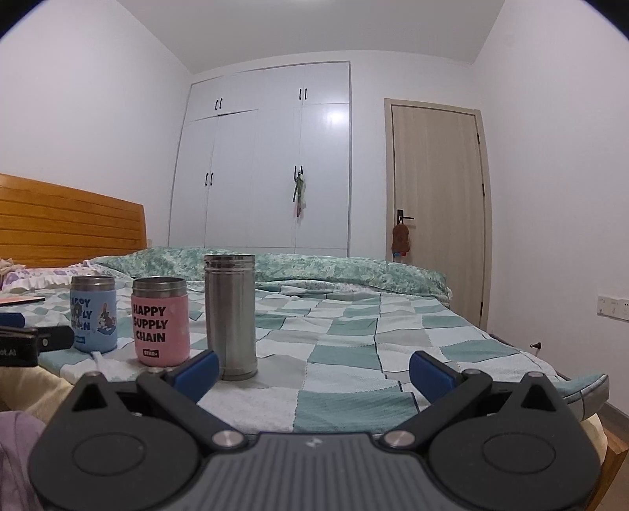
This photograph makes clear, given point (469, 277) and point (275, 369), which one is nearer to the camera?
point (275, 369)

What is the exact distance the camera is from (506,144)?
170.7cm

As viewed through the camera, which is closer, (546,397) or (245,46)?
(546,397)

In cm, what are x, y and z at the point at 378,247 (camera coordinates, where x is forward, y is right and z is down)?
(223.8, 49.5, -28.9)

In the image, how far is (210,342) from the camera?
0.325 metres

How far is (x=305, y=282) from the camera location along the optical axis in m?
1.107

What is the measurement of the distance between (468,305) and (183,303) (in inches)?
90.04

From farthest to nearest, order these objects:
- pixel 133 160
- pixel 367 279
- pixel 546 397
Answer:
pixel 133 160
pixel 367 279
pixel 546 397

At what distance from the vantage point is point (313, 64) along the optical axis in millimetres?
2232

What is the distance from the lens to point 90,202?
1483 millimetres

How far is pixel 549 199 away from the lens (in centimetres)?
126.5

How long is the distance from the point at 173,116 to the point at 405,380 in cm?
310.2

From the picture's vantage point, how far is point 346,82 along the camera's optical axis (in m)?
2.198

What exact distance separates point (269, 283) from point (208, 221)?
165.3 cm

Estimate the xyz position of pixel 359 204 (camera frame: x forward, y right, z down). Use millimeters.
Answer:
(2246, 351, -630)

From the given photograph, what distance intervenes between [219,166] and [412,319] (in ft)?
7.954

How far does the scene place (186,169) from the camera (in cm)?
249.0

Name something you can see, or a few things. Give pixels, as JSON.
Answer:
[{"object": "floor", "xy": [620, 490]}]
